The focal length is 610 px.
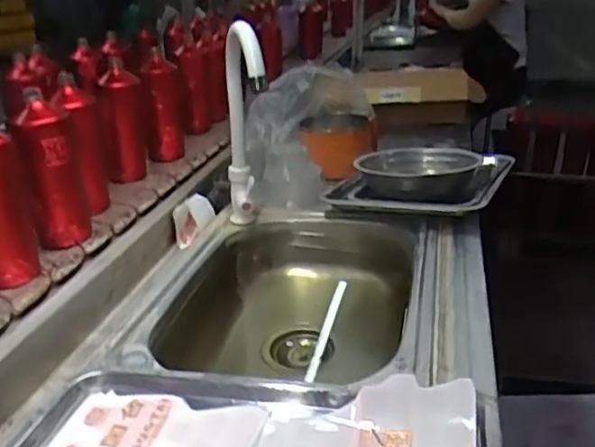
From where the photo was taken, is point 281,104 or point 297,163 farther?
point 281,104

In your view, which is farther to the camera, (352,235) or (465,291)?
(352,235)

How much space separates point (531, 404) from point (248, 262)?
25.08 inches

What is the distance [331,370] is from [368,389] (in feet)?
0.790

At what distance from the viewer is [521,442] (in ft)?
3.969

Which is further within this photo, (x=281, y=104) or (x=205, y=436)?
(x=281, y=104)

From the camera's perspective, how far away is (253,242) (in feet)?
3.184

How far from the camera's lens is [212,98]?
1301 mm

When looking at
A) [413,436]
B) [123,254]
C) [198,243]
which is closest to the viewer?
[413,436]

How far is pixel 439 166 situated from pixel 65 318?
2.184ft

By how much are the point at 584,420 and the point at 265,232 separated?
0.739 metres

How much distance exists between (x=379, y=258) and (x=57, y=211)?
0.462m

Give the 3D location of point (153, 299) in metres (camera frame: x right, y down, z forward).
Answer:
(-0.176, 0.093, 0.749)

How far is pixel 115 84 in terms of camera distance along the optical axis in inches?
40.04

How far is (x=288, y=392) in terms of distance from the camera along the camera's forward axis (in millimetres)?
568

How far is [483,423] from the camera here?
514 mm

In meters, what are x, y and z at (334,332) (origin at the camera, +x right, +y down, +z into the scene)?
(0.050, 0.148, 0.825)

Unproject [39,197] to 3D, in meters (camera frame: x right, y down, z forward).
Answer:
(-0.345, -0.034, 0.817)

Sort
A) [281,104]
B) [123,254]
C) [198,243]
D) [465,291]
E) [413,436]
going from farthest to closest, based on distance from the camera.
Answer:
[281,104]
[198,243]
[123,254]
[465,291]
[413,436]

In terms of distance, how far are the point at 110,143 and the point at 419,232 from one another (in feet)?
1.717

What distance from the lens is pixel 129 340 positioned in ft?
2.214

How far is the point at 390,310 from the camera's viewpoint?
0.871 m

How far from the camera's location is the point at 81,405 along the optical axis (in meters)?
0.573
